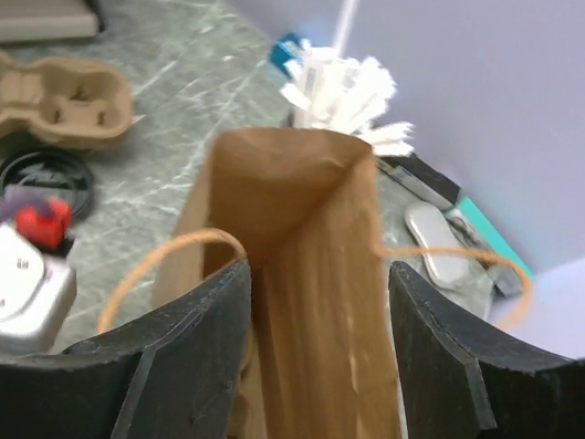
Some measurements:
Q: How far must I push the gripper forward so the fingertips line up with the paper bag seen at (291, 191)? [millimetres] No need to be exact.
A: 158
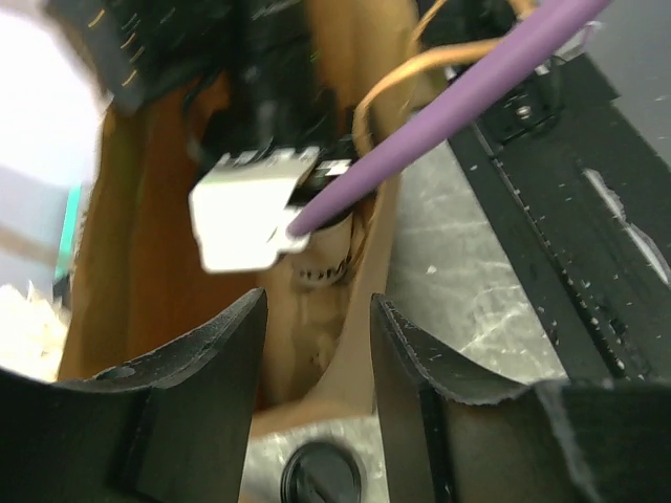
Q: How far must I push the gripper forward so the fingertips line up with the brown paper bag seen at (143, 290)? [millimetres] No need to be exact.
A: 36
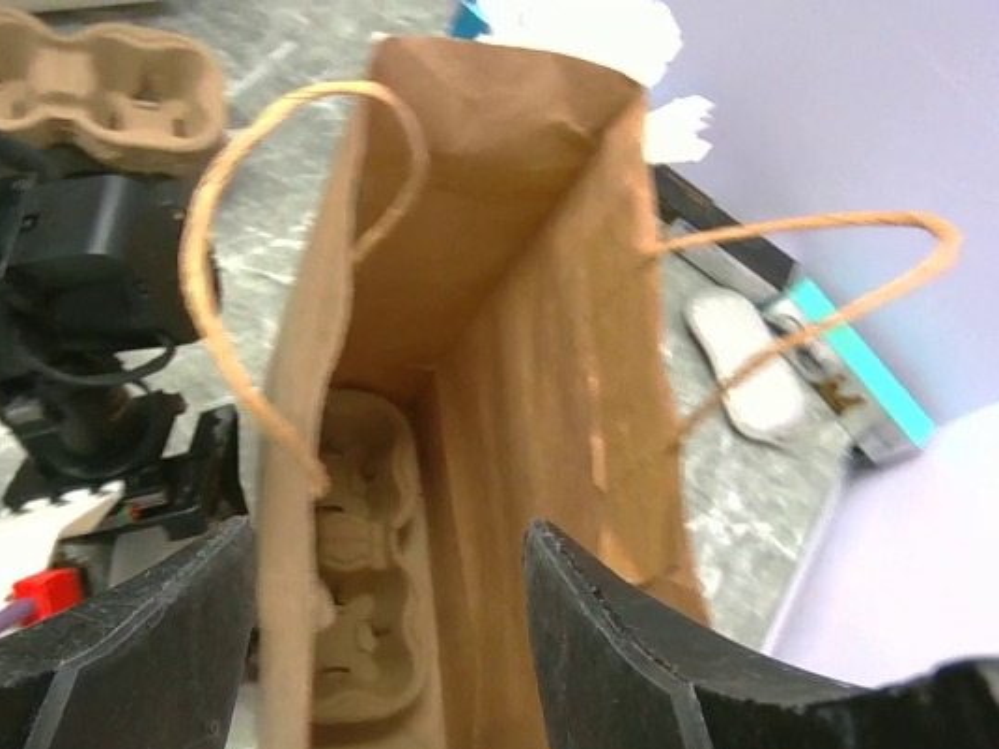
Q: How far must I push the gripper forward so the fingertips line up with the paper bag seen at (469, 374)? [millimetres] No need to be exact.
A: 244
